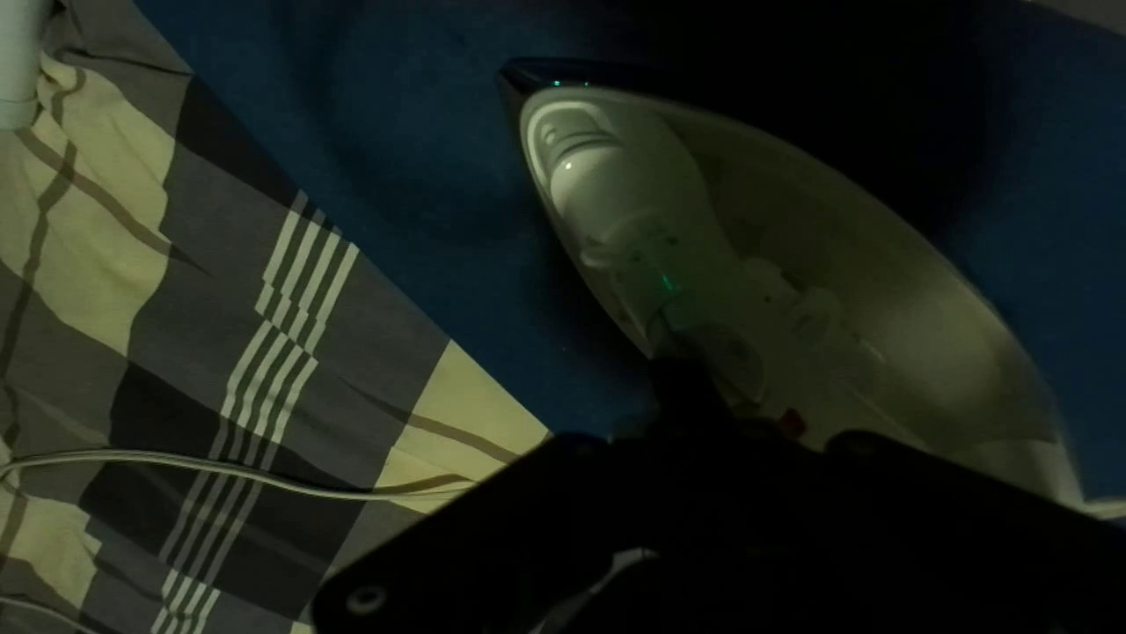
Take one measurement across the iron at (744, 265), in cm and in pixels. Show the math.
Actual size ≈ 23.1 cm
Opposite edges: (518, 124), (1077, 473)
Size in the image = √((1077 − 518)² + (473 − 124)²) = 659 px
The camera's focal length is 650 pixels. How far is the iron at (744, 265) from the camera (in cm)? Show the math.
Depth = focal length × actual size ÷ size in the image = 650 × 23.1 ÷ 659 = 22.8 cm
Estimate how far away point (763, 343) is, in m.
0.175
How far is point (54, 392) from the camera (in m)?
0.400
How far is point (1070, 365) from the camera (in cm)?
29.8
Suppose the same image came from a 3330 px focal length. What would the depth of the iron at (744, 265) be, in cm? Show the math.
Depth = focal length × actual size ÷ size in the image = 3330 × 23.1 ÷ 659 = 116.7 cm
